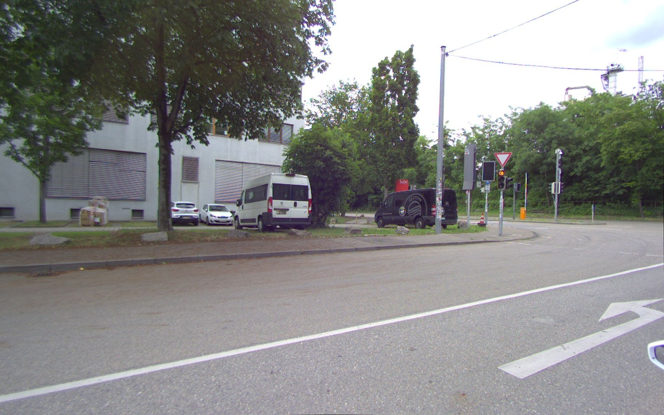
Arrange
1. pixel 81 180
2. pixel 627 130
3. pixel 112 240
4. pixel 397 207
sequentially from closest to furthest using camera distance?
pixel 112 240, pixel 397 207, pixel 81 180, pixel 627 130

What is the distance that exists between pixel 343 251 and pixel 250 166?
2121 cm

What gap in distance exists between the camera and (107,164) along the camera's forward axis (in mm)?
24449

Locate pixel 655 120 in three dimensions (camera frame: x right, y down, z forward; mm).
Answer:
(28132, -7533, 29823)

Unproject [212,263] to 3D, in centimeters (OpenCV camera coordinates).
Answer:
(-296, 125, 827)

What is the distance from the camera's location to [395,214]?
841 inches

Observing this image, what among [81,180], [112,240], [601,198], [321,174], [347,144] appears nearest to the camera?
[112,240]

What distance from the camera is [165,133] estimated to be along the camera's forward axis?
1210 cm

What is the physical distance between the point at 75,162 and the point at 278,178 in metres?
18.1

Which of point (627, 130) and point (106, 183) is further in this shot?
point (627, 130)

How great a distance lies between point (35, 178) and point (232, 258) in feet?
70.9

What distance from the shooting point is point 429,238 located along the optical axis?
13940 mm

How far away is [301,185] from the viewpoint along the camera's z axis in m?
14.8

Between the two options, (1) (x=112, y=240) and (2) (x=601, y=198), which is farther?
(2) (x=601, y=198)

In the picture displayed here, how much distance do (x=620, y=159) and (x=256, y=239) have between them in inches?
1461

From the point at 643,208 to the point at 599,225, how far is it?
51.0ft

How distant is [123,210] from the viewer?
981 inches

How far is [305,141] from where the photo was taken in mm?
18222

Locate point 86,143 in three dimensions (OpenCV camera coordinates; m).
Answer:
(-15.31, -3.95, 20.99)

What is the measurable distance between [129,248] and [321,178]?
1052 centimetres

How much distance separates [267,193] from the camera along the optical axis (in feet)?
45.6

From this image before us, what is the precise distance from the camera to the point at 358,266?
8219 mm

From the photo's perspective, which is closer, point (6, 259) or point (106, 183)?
point (6, 259)
